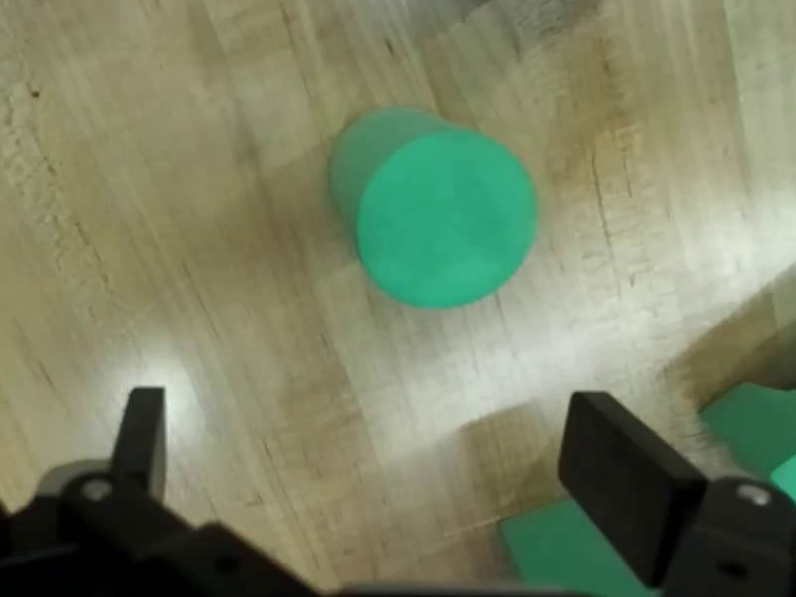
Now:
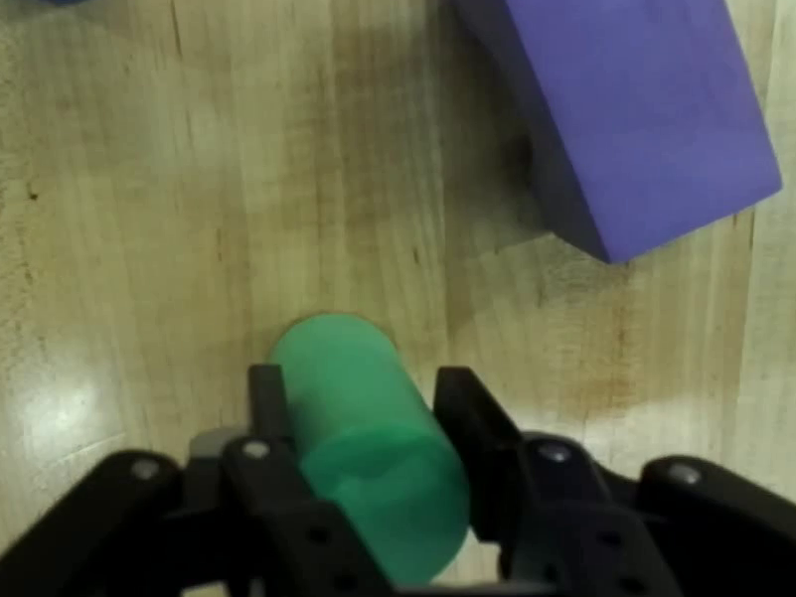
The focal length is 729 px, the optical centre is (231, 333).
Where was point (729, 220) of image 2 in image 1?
out of view
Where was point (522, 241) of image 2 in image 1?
[485, 2]
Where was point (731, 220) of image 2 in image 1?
out of view
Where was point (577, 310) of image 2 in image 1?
[557, 54]
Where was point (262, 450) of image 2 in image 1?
on the gripper
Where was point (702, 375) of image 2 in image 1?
[697, 84]
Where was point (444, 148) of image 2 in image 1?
out of view
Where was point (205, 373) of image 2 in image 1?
[227, 215]
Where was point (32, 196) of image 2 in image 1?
[34, 94]
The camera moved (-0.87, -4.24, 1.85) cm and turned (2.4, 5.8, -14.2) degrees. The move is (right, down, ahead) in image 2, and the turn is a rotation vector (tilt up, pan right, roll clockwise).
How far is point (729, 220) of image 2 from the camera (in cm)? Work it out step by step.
In image 1: out of view, so can't triangulate
Estimated depth ≈ 19.4 cm
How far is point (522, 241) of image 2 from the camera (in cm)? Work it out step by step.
In image 1: (485, 2)
Lens distortion: small
With the camera's turn undone = (485, 2) rotated by (-2.4, -5.8, 14.2) degrees = (467, 108)
Parallax in y = 108 - 241 = -133 px
Pixels from centre = 108 - 333 = -225 px
Depth = (focal length × move down - pixels from centre × move ahead) / parallax = (729 × (-4.24) - (-225) × 1.85) / (-133) = (-3090.96 - (-416.25)) / (-133) = -2674.71 / (-133) = 20.1 cm
